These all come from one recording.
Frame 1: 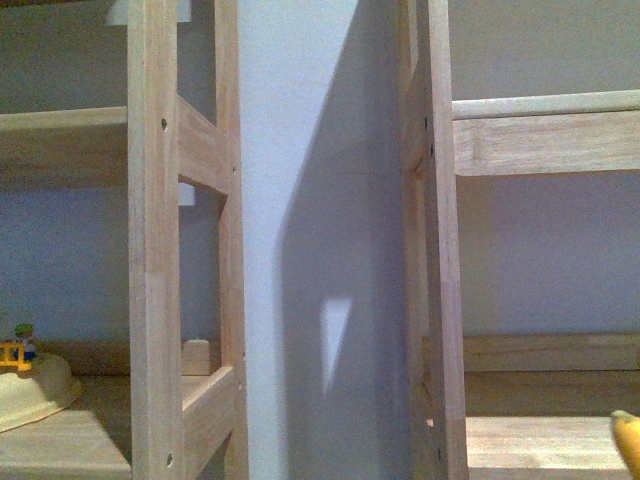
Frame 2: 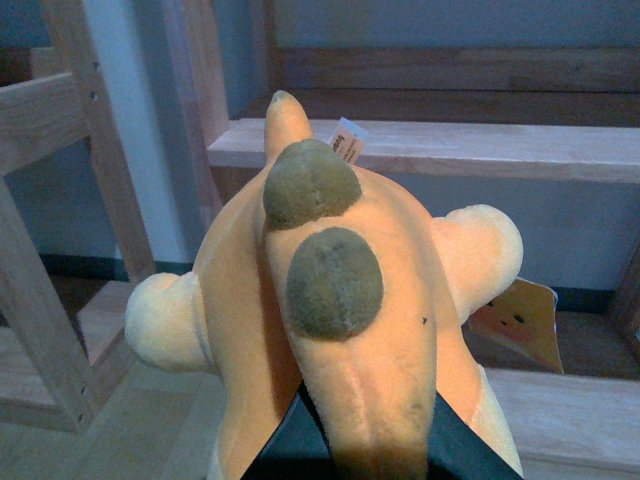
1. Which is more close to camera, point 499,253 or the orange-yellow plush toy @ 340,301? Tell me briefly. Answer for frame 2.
The orange-yellow plush toy @ 340,301, it seems.
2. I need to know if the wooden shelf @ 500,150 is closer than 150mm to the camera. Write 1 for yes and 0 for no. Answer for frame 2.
0
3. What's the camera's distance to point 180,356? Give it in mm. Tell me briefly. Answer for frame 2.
Estimated at 147mm.
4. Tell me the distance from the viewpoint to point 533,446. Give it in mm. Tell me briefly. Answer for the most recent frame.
The depth is 566mm.
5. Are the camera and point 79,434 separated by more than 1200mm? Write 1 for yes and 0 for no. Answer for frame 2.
0
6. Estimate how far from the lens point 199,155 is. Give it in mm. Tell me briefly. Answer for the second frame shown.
That's 374mm.
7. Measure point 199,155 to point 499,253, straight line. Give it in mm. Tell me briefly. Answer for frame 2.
295mm or so.
